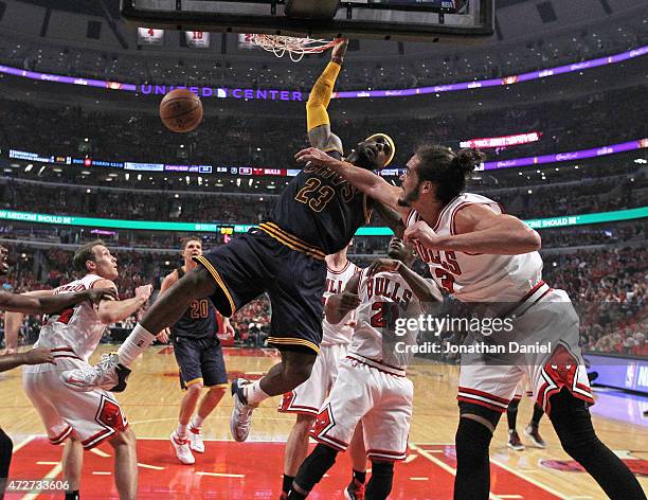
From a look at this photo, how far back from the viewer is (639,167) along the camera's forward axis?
27.9 meters

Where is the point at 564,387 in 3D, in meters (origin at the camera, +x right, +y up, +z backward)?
(1.20, -0.68, -3.18)

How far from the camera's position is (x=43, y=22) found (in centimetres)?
3428

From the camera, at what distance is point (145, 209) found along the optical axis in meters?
35.7

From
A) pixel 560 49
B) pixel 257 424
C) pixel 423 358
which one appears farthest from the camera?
pixel 560 49

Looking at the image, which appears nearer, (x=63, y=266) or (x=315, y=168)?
(x=315, y=168)

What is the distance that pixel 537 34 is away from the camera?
3206 centimetres

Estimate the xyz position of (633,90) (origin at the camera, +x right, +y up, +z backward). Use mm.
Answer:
(14385, 7402, -29625)

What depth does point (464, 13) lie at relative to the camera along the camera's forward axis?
438 cm

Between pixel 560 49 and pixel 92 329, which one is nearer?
pixel 92 329

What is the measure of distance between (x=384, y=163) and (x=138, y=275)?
31307 mm

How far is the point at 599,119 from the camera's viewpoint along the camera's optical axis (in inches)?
1176

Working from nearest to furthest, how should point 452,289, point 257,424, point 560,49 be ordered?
point 452,289 < point 257,424 < point 560,49

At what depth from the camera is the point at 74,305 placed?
4.43m

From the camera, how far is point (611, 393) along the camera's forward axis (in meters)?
12.5

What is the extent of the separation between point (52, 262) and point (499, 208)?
109 ft

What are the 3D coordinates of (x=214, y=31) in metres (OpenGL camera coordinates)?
(-0.74, 1.48, -4.30)

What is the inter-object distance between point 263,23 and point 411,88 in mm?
31497

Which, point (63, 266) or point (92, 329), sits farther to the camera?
point (63, 266)

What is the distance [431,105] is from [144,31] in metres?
15.6

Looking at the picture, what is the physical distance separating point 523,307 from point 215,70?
3494 centimetres

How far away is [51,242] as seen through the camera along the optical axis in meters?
33.0

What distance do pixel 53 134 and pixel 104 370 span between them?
112 feet
